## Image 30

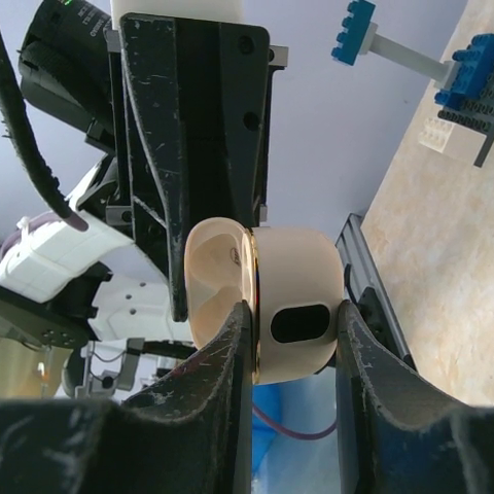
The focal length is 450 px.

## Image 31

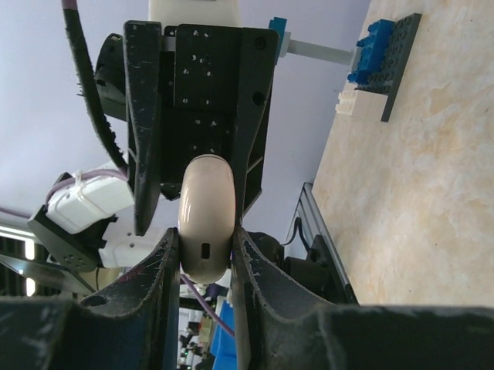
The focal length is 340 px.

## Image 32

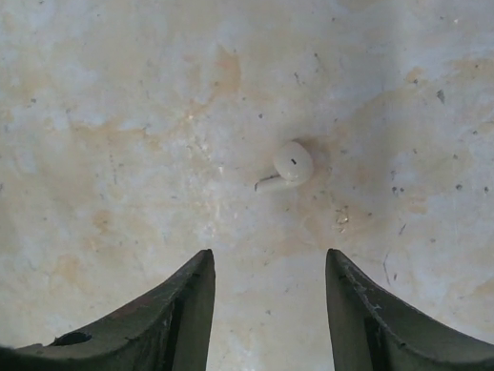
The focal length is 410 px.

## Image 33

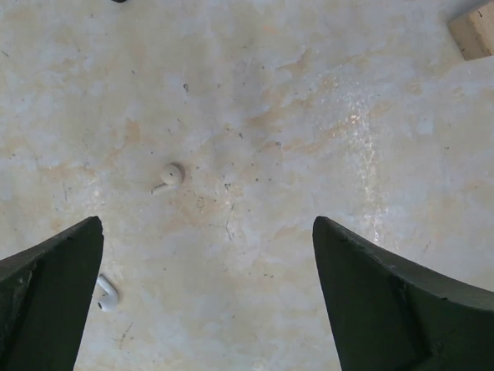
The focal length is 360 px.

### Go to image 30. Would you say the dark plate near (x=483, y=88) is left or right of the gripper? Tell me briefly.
Right, I think.

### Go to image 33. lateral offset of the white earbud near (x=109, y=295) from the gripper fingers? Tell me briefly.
9.3 centimeters left or so.

